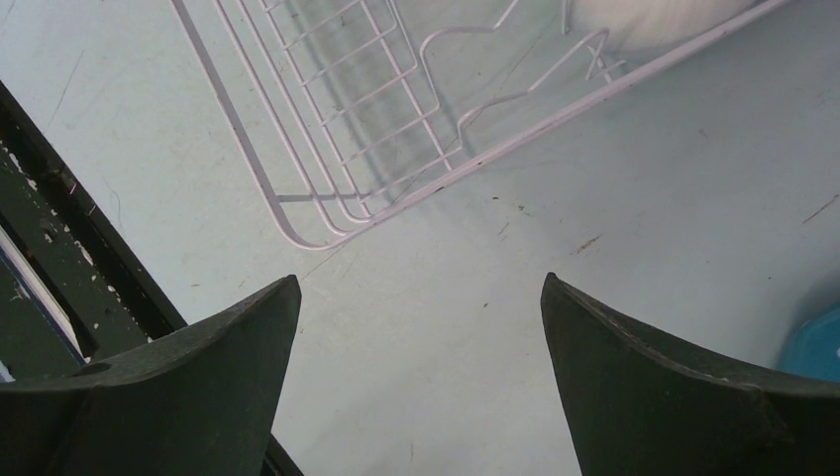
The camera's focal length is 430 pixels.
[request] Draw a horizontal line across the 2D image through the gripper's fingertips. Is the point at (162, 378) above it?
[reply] No.
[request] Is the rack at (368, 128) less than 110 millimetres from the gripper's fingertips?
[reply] No.
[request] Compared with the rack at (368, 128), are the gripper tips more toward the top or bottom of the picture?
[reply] Bottom.
